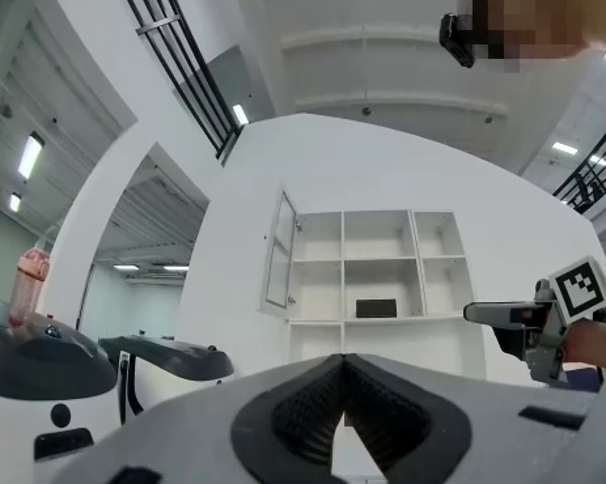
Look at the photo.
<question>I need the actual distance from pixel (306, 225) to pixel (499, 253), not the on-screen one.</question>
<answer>Just about 141.0cm.</answer>
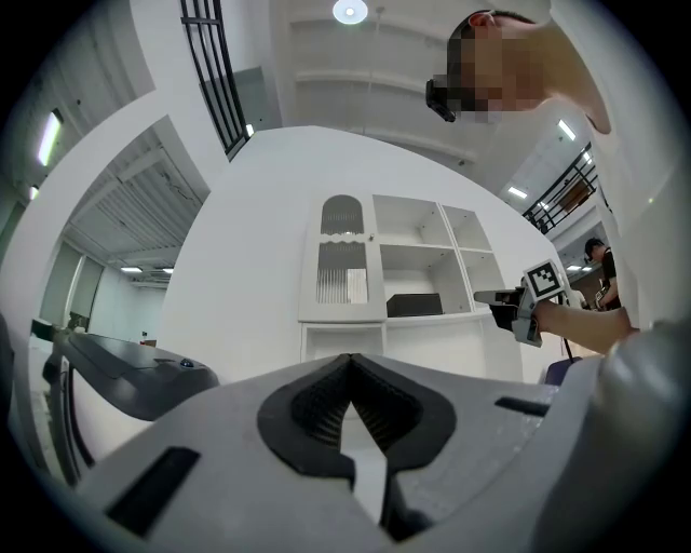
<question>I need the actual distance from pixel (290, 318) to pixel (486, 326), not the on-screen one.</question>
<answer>Just about 110.1cm.</answer>
